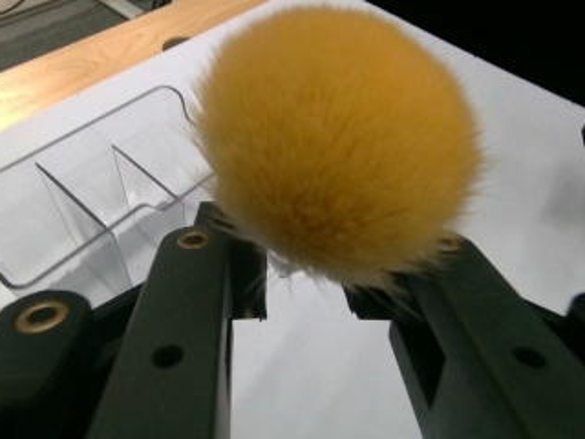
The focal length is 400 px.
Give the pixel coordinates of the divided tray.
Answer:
[72, 194]

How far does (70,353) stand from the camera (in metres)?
0.055

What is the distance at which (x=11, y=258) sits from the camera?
214 millimetres

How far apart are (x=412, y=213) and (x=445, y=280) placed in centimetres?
1.4

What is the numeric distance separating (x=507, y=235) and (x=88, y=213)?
0.321 meters

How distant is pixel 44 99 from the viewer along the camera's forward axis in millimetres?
378

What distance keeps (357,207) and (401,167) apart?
0.41 inches

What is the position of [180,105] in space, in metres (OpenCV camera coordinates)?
(-0.067, -0.068, 0.233)

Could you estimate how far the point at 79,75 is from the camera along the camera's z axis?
1.332ft

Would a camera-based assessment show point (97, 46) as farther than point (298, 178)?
Yes

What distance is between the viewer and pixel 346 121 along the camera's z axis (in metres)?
0.070

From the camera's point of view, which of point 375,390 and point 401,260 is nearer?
point 401,260

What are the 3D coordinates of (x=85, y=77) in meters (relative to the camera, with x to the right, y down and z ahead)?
(-0.218, -0.149, 0.405)

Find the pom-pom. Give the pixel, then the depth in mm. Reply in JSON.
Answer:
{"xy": [339, 149], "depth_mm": 69}

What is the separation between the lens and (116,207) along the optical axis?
27.0cm

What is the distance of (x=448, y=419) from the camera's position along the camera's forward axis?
0.214 ft

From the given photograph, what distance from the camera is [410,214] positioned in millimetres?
71

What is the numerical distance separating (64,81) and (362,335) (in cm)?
38.1

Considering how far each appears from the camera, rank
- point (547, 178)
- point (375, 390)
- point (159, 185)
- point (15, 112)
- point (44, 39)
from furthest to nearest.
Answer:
point (44, 39) > point (547, 178) > point (15, 112) > point (375, 390) > point (159, 185)
